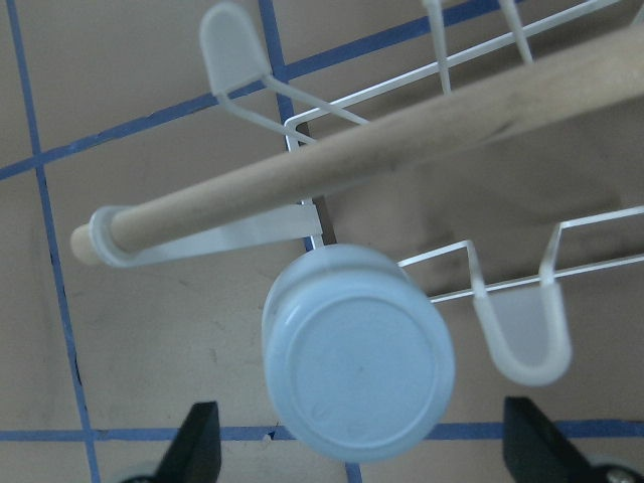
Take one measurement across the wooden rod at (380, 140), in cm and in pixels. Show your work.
True span ≈ 1.3 cm
Opposite edges: (374, 121), (391, 172)
Span in pixels = √((391 − 374)² + (172 − 121)²) = 54 px
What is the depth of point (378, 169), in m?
0.112
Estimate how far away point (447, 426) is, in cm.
28.2
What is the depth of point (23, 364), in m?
0.424
